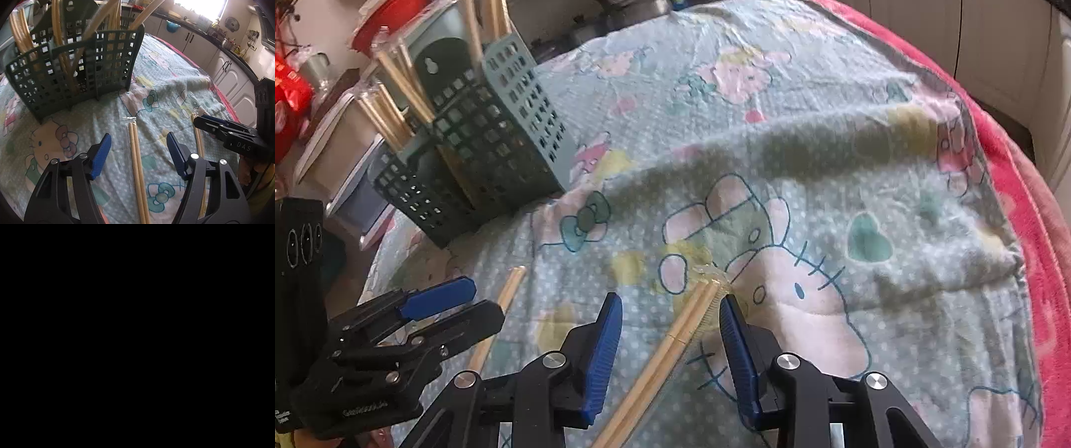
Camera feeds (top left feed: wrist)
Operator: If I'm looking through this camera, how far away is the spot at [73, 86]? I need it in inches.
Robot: 4.8 in
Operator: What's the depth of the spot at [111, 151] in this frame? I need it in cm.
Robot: 12.0 cm
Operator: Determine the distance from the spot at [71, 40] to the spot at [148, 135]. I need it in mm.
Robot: 193 mm
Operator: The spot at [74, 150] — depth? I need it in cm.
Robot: 10.8 cm
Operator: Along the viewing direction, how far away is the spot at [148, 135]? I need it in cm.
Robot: 14.6 cm
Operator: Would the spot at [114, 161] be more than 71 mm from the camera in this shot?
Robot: Yes
